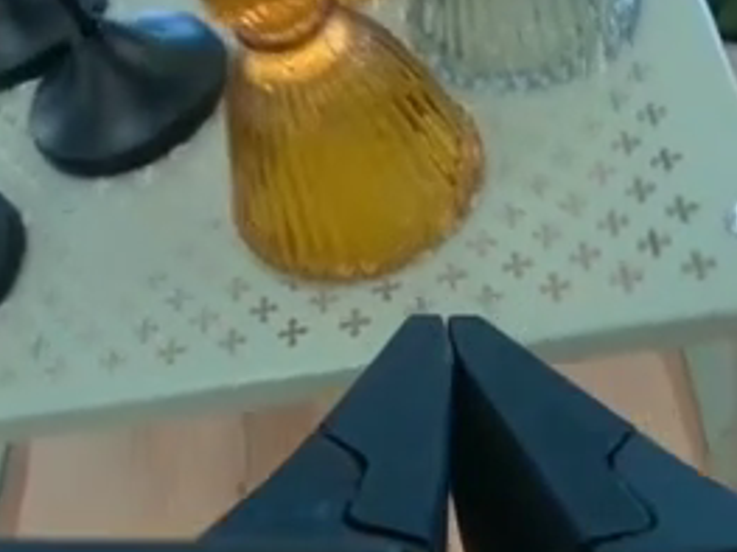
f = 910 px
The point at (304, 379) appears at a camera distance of 23.0 centimetres.
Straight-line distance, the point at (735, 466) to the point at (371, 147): 16.2 centimetres.
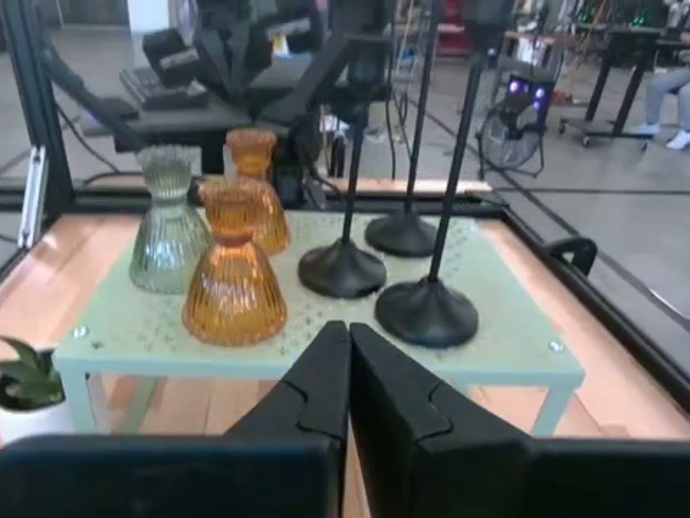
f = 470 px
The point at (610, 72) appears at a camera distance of 496.9 centimetres.
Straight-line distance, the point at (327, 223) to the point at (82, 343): 23.4 centimetres.
